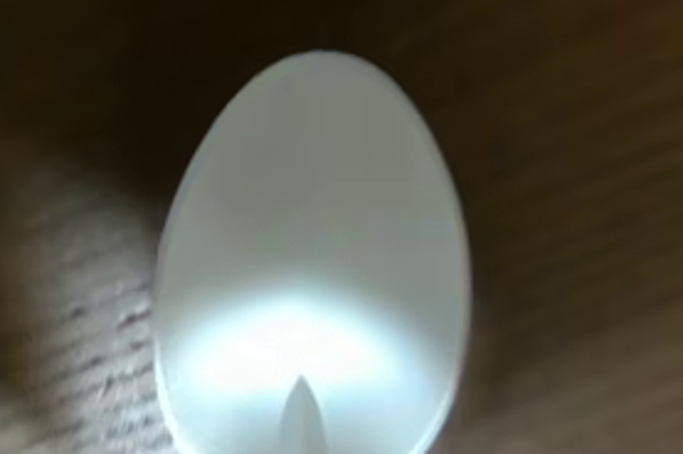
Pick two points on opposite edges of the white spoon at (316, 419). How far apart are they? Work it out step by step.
Actual size ≈ 3.5 cm
Endpoints: (163, 406), (438, 431)
Size in pixels = √((438 - 163)² + (431 - 406)²) = 276 px
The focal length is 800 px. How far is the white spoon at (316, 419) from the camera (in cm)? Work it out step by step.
Depth = focal length · actual size / size in pixels = 800 · 3.5 / 276 = 10.1 cm
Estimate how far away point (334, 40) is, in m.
0.090
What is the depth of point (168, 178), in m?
0.097
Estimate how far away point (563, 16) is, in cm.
9.0
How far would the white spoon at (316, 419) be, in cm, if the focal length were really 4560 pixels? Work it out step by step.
Depth = focal length · actual size / size in pixels = 4560 · 3.5 / 276 = 57.8 cm
